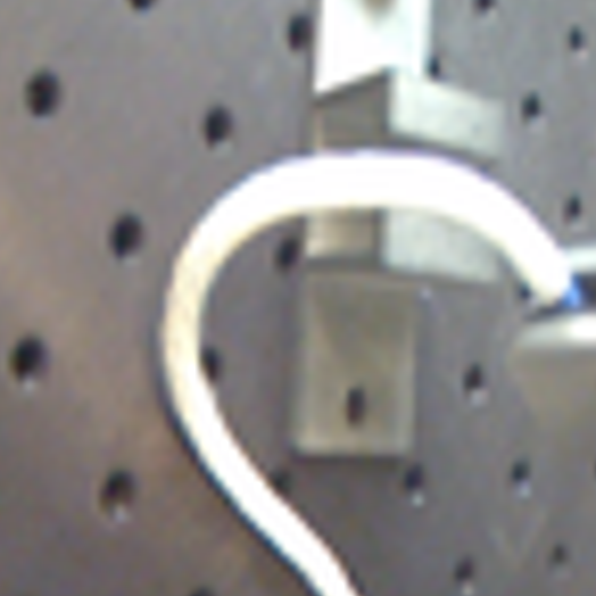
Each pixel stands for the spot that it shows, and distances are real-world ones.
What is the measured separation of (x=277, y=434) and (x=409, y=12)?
74 millimetres

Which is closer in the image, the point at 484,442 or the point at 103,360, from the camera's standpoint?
the point at 103,360

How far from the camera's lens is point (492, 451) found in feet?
0.67

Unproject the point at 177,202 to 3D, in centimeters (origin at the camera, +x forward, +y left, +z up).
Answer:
(15.9, 2.2, 1.3)

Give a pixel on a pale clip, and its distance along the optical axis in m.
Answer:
[360,368], 0.178 m

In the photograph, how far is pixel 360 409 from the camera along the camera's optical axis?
18.2cm

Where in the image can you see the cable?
(186,310)

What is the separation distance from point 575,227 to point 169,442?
0.12 meters

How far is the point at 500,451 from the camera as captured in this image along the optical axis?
0.20 metres

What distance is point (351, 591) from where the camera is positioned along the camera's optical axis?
17.5cm

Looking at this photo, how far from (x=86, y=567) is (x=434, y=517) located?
0.08 m

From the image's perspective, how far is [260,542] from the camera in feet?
0.55

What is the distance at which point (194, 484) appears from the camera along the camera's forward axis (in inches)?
6.34

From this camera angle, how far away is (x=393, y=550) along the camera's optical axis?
0.19 m

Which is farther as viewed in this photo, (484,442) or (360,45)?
(484,442)

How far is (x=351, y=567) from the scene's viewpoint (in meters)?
0.18

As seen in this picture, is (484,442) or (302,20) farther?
(484,442)

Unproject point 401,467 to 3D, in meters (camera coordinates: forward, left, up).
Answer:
(0.188, -0.022, -0.028)

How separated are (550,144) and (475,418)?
5.7cm
